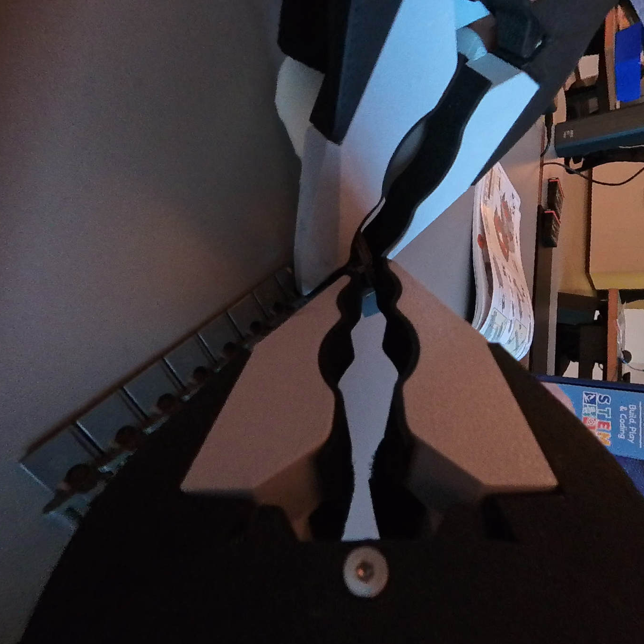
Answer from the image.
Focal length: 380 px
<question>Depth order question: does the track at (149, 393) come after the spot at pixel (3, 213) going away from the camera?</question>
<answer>Yes.</answer>
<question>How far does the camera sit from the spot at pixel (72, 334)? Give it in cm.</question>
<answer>Approximately 10.2 centimetres.</answer>
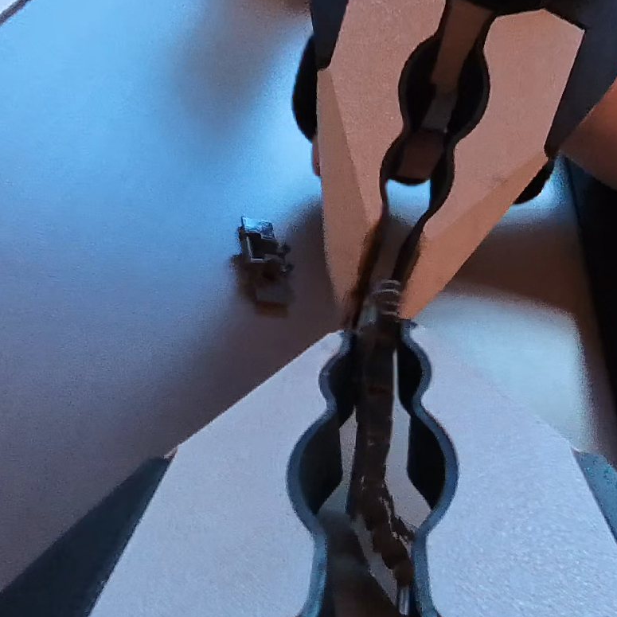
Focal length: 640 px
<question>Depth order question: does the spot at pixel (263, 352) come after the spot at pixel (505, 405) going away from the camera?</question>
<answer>Yes.</answer>
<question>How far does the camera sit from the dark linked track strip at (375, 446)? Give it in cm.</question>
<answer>Approximately 14.9 centimetres.</answer>
